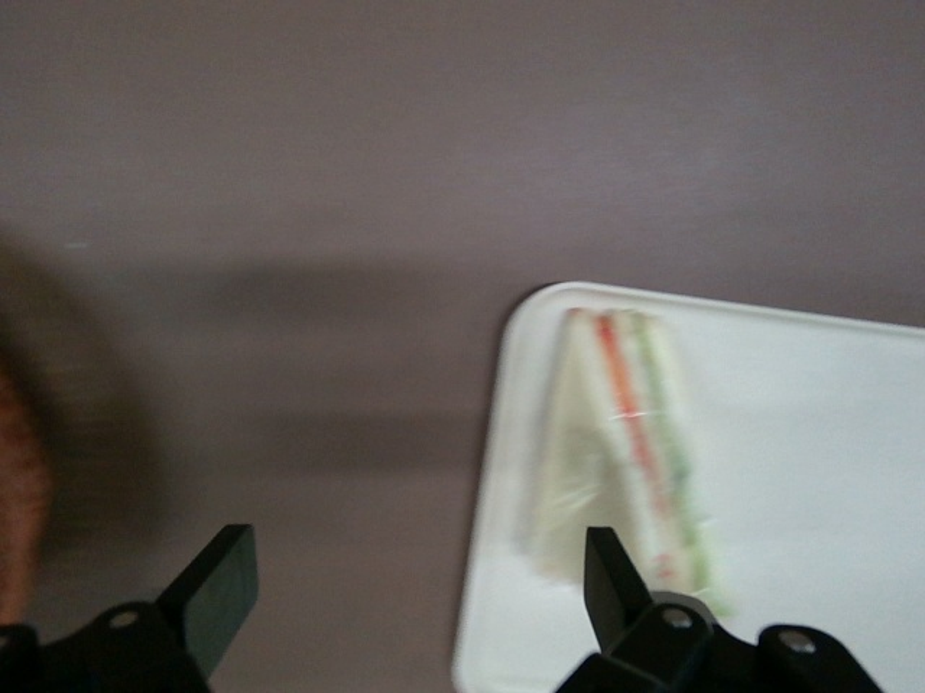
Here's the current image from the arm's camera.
From fingertips to the tray at [824, 433], what's the distance? Straight-line range from the fingertips to the tray at [824, 433]: 258 millimeters.
